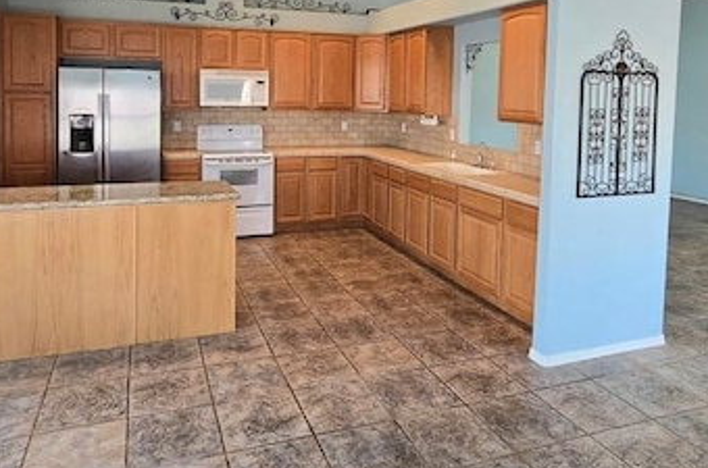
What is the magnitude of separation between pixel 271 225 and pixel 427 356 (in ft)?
10.1

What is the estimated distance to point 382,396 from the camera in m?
3.21

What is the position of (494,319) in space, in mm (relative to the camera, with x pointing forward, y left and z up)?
(4332, -944, -562)

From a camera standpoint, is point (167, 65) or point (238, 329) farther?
point (167, 65)

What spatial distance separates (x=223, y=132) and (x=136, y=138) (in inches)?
43.0

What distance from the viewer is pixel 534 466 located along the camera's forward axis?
8.75ft

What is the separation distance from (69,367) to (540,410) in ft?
8.07

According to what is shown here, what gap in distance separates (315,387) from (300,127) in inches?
170

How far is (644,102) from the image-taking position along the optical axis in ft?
12.2

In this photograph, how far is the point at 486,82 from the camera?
18.3 feet

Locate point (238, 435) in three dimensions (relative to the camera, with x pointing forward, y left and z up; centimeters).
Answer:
(283, 50, -87)

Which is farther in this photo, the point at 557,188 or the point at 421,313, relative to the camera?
the point at 421,313

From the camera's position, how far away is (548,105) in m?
3.52

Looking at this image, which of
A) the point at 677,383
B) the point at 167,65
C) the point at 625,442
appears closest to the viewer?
the point at 625,442

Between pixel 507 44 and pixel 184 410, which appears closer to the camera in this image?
pixel 184 410

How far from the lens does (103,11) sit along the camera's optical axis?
6050mm

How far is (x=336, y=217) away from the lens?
6.74m

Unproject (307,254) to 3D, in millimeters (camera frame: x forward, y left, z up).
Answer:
(5809, 431, -176)

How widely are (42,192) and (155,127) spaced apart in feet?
7.24

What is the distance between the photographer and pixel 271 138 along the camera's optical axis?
6945 millimetres

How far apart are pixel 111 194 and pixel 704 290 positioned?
14.6 feet

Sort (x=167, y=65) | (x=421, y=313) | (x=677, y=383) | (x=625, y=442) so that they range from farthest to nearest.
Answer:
(x=167, y=65)
(x=421, y=313)
(x=677, y=383)
(x=625, y=442)

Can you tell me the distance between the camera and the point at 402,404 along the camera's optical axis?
3135 millimetres
